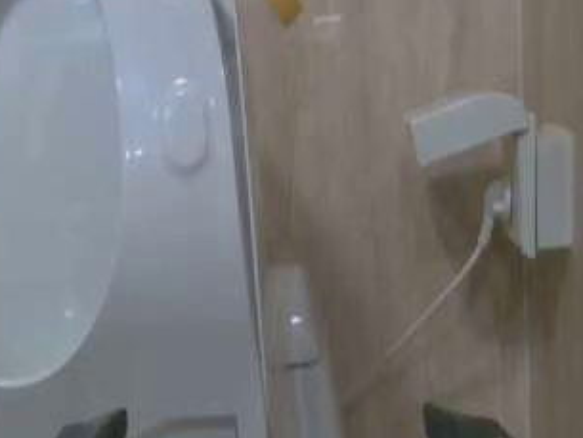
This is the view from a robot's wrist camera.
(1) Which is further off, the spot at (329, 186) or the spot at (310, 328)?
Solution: the spot at (329, 186)
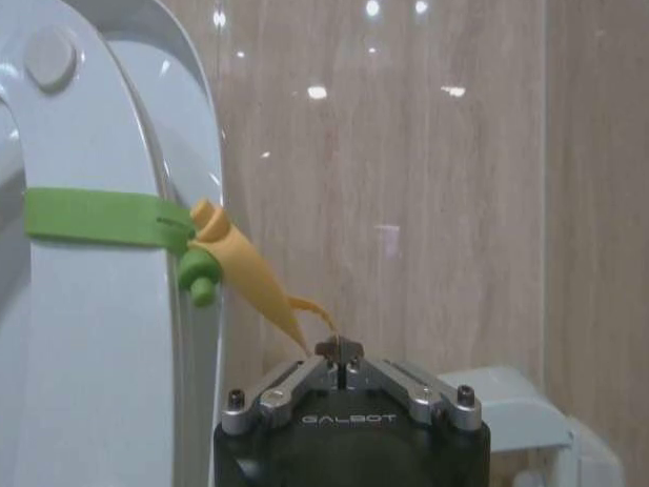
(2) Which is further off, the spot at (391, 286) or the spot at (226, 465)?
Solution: the spot at (391, 286)
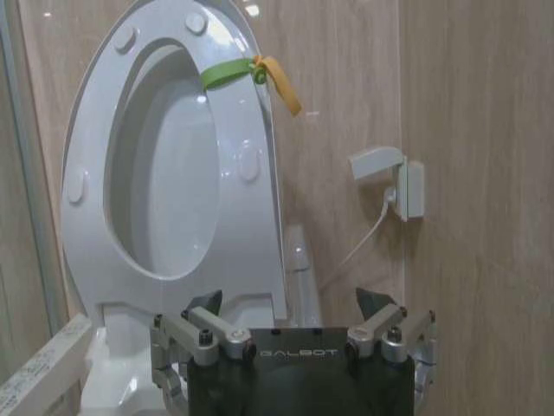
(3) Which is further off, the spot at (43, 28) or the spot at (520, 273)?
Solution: the spot at (43, 28)
